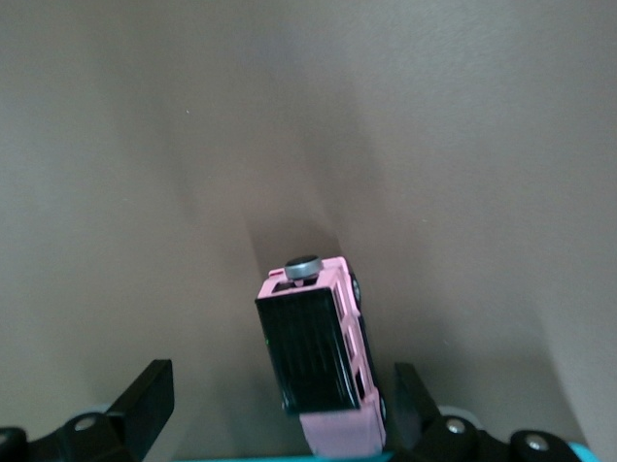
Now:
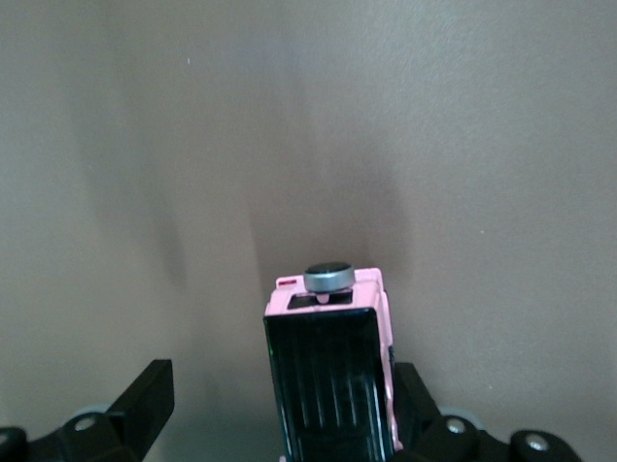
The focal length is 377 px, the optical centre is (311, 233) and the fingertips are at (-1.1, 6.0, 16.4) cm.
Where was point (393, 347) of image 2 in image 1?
[363, 317]
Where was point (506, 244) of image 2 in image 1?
[443, 229]
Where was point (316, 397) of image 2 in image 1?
[297, 354]
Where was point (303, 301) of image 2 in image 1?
[284, 286]
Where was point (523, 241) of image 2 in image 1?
[455, 225]
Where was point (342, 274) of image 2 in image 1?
[311, 264]
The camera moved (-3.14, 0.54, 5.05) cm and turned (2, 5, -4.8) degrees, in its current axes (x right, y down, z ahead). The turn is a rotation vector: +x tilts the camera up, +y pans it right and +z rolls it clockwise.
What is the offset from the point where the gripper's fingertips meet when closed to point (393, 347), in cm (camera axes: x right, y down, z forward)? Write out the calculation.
Match in image 1: (363, 317)
Lens distortion: small
Corrected for the turn = (363, 317) rotated by (-2, -5, 4.8) degrees = (322, 333)
Parallax in x = 322 - 393 = -71 px
Pixels from centre = 322 - 311 = 11 px
Depth = (focal length * move right - pixels from centre * move ahead) / parallax = (377 * (-3.14) - 11 * 5.05) / (-71) = (-1183.78 - 55.55) / (-71) = -1239.33 / (-71) = 17.5 cm
Right of the camera = (x - centre x) * depth / focal length = (393 - 311) * 17.5 / 377 = 3.8 cm
Down from the camera = (y - centre y) * depth / focal length = (347 - 233) * 17.5 / 377 = 5.3 cm
Offset = (right, down, depth) - fingertips = (3.8, 5.3, 17.5) - (-1.1, 6.0, 16.4) = (4.9, -0.7, 1.1) cm
Between the fingers? maybe
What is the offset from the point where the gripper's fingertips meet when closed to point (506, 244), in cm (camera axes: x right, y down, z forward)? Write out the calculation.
Match in image 1: (443, 229)
Lens distortion: small
Corrected for the turn = (443, 229) rotated by (-2, -5, 4.8) degrees = (407, 252)
Parallax in x = 407 - 506 = -99 px
Pixels from centre = 407 - 311 = 96 px
Depth = (focal length * move right - pixels from centre * move ahead) / parallax = (377 * (-3.14) - 96 * 5.05) / (-99) = (-1183.78 - 484.8) / (-99) = -1668.58 / (-99) = 16.9 cm
Right of the camera = (x - centre x) * depth / focal length = (506 - 311) * 16.9 / 377 = 8.7 cm
Down from the camera = (y - centre y) * depth / focal length = (244 - 233) * 16.9 / 377 = 0.5 cm
Offset = (right, down, depth) - fingertips = (8.7, 0.5, 16.9) - (-1.1, 6.0, 16.4) = (9.8, -5.5, 0.5) cm
Between the fingers? no
